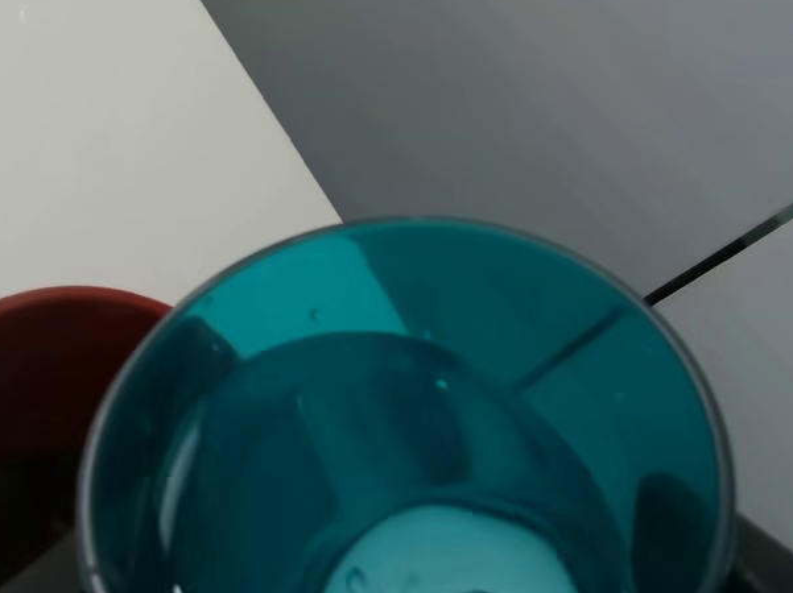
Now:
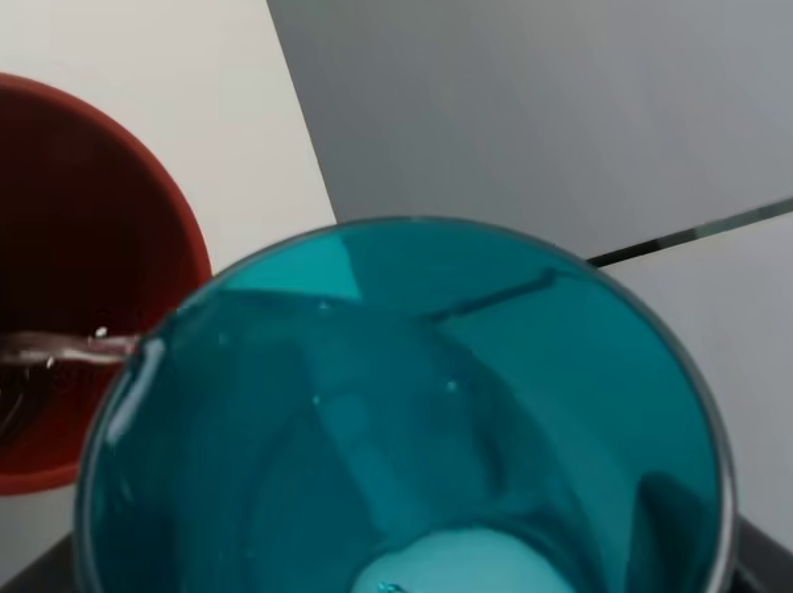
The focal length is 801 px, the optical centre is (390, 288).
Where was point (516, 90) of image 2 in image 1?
[549, 147]
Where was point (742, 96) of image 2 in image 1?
[766, 89]
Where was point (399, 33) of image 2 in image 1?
[429, 128]
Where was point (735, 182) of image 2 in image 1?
[788, 172]
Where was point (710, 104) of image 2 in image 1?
[737, 106]
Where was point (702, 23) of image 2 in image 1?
[703, 33]
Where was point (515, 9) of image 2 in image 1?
[525, 75]
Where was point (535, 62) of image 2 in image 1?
[558, 116]
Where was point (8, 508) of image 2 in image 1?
out of view
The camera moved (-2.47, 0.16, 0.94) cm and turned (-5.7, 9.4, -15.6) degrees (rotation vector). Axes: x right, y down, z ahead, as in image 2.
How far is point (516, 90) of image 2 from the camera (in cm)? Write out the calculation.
Same point in image 1: (549, 147)
Lens distortion: small
With the camera's turn undone = (549, 147) rotated by (5.7, -9.4, 15.6) degrees = (461, 99)
Disparity in x = 461 - 516 = -55 px
Pixels from centre = 461 - 390 = 71 px
Depth = (focal length × move right - pixels from centre × move ahead) / disparity = (801 × (-2.47) - 71 × 0.94) / (-55) = (-1978.47 - 66.74) / (-55) = -2045.21 / (-55) = 37.2 cm
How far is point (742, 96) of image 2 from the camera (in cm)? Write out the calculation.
Same point in image 1: (766, 89)
Lens distortion: small
With the camera's turn undone = (766, 89) rotated by (5.7, -9.4, 15.6) degrees = (671, 107)
Disparity in x = 671 - 742 = -71 px
Pixels from centre = 671 - 390 = 281 px
Depth = (focal length × move right - pixels from centre × move ahead) / disparity = (801 × (-2.47) - 281 × 0.94) / (-71) = (-1978.47 - 264.14) / (-71) = -2242.61 / (-71) = 31.6 cm
